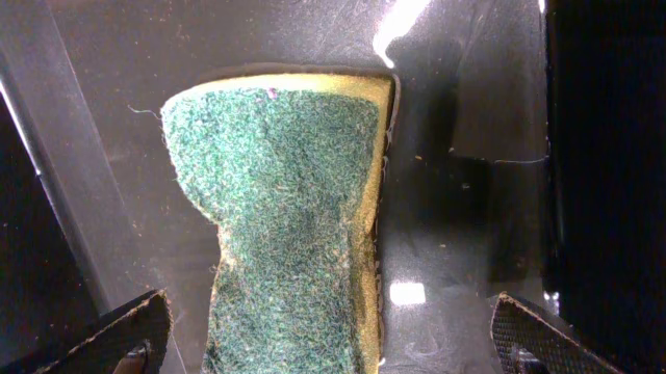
The gripper's vertical error to the sponge at <292, 208>, expressed in its own frame, is 2.7 centimetres up.
Seen from the wrist camera, the sponge at <292, 208> is offset from the fingertips by 1.0 centimetres to the left.
The axial distance from the jaws to the sponge at <292, 208> is 1.0 centimetres.
